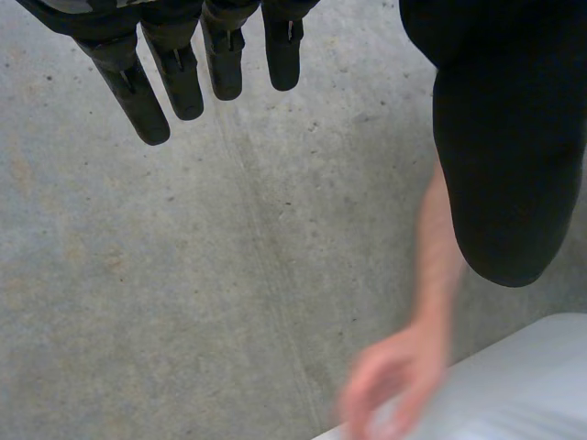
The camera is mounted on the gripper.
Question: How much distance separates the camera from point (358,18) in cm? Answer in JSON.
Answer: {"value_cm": 83.6}

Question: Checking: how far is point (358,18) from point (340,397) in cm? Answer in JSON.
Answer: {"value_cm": 82.7}

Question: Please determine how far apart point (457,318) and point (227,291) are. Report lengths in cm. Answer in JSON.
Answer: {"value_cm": 50.7}

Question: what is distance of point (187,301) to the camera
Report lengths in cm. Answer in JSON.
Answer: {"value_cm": 62.4}

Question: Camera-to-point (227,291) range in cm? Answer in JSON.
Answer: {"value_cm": 64.7}

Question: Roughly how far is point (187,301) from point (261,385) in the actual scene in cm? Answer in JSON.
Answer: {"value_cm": 20.1}

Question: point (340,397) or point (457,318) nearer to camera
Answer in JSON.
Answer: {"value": "point (340,397)"}

